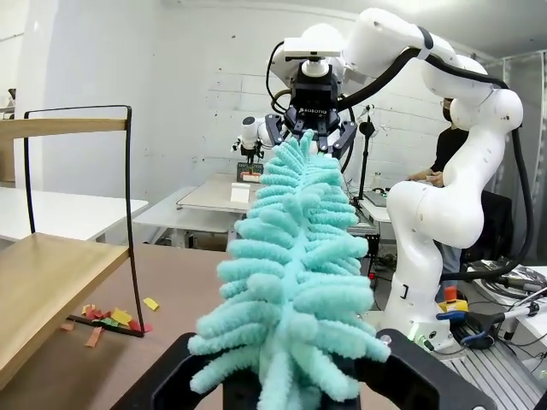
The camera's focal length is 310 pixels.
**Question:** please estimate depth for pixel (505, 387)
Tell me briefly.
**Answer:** Pixel (505, 387) has a depth from the camera of 0.49m.

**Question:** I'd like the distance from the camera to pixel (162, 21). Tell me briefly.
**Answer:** The photo places pixel (162, 21) at a depth of 2.76m.

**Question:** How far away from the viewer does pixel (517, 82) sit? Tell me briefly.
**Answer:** In this image, the depth of pixel (517, 82) is roughly 2.33m.

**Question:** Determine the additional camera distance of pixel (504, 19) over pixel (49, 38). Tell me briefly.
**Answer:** Along the optical axis, pixel (504, 19) lies beyond pixel (49, 38) by 0.80m.

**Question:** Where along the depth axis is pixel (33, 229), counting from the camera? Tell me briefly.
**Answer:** Along the camera's viewing axis, pixel (33, 229) is 0.41m out.

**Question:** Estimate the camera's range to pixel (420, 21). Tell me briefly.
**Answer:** Pixel (420, 21) lies at roughly 2.79m from the camera.

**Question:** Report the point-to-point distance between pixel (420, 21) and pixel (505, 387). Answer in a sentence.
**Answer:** The actual distance between pixel (420, 21) and pixel (505, 387) is close to 3.62m.

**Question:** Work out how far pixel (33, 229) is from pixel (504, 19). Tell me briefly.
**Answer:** The Euclidean distance from pixel (33, 229) to pixel (504, 19) measures 3.68m.

